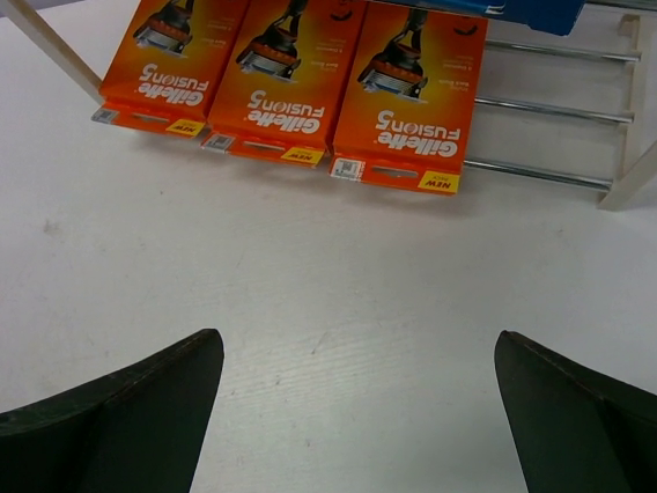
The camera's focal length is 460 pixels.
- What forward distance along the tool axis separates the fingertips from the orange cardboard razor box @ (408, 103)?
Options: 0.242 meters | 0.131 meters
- 0.242 meters
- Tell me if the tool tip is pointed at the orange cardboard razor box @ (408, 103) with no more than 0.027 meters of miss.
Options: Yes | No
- No
